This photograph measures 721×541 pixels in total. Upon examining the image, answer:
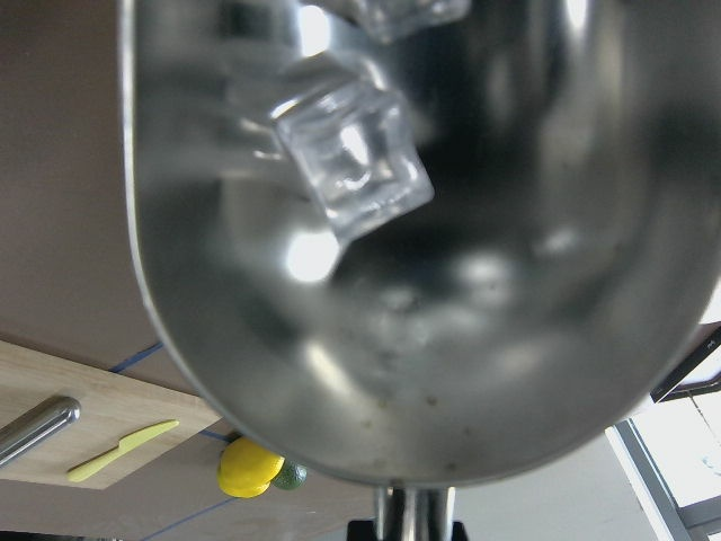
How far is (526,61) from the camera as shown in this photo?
0.539 feet

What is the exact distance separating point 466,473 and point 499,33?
13.0 centimetres

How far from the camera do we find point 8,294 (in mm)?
395

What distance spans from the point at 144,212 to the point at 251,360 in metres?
0.045

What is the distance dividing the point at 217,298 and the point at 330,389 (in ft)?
0.126

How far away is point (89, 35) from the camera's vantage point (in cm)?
26.4

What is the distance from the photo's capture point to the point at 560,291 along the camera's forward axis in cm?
15.6

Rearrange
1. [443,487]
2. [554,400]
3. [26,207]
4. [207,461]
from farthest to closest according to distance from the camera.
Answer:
[207,461] > [26,207] > [554,400] > [443,487]

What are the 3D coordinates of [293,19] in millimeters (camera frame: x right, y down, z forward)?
(-21, -77, 161)

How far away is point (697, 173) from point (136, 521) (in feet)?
3.143

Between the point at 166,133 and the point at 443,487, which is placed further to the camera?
the point at 166,133

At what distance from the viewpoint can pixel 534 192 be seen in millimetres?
169

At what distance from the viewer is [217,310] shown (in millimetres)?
136

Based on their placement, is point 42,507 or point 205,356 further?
point 42,507

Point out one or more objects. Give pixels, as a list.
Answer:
- clear ice cube (355, 159)

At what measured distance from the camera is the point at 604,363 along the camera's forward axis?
0.139m

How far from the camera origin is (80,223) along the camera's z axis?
0.357m

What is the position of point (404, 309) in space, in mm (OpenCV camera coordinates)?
(13, 12, 160)
